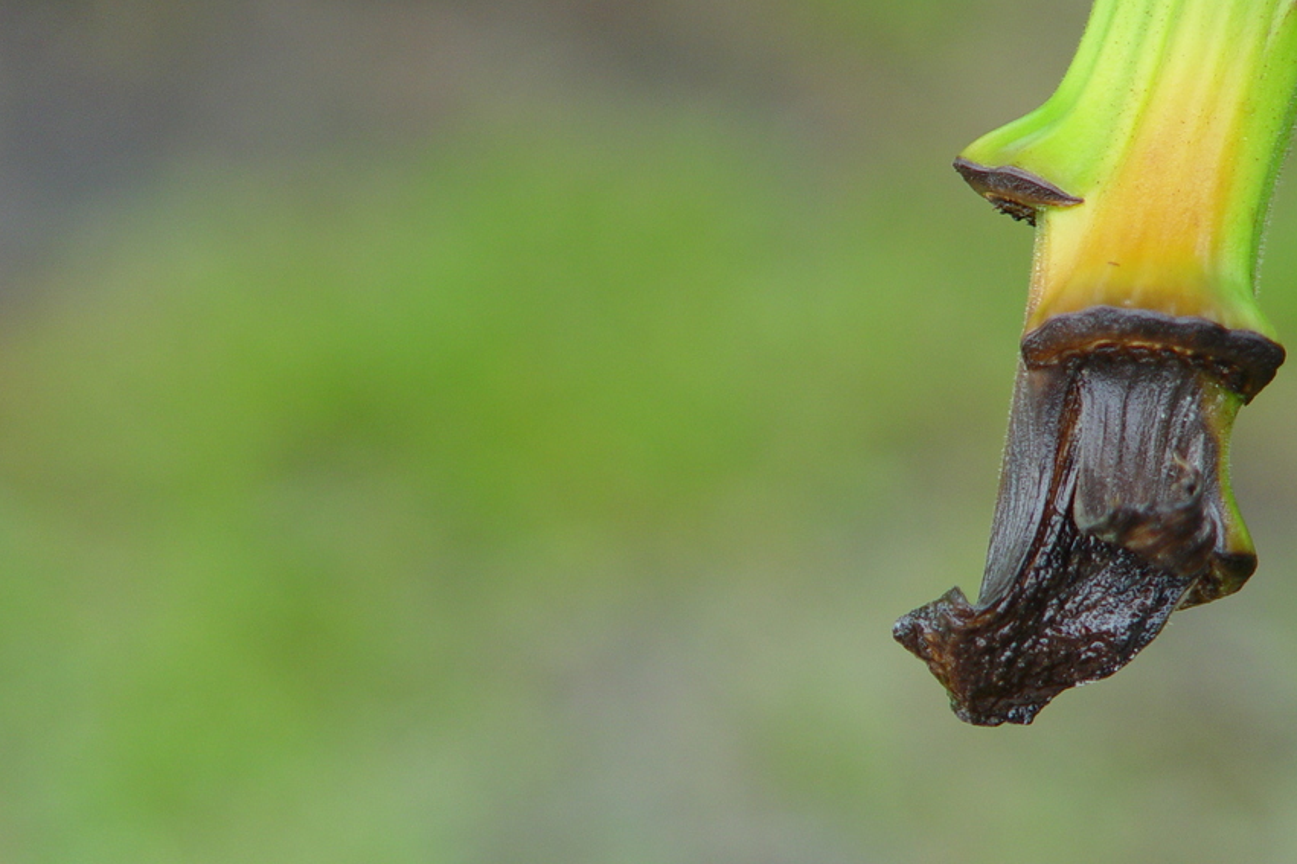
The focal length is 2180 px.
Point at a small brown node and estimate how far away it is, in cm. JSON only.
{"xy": [1014, 188], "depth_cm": 23.0}
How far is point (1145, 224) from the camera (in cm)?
22.8
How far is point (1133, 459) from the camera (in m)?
0.23
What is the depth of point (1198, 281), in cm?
22.6
